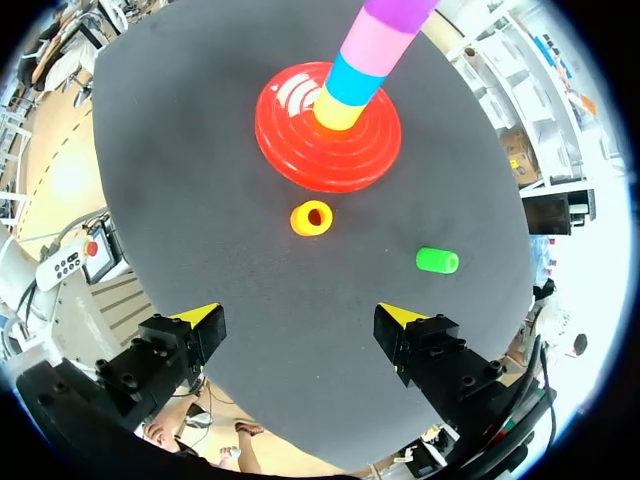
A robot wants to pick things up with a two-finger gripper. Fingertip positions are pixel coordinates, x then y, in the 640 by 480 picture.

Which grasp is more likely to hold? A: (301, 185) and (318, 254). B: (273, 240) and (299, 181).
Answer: A

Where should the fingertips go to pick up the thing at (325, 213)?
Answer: [[299, 195], [317, 244]]

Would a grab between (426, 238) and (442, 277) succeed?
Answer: Yes

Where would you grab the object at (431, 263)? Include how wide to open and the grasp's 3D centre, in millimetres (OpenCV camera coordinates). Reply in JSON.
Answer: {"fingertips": [[430, 278], [436, 241]], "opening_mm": 45, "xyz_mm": [150, 31, 218]}

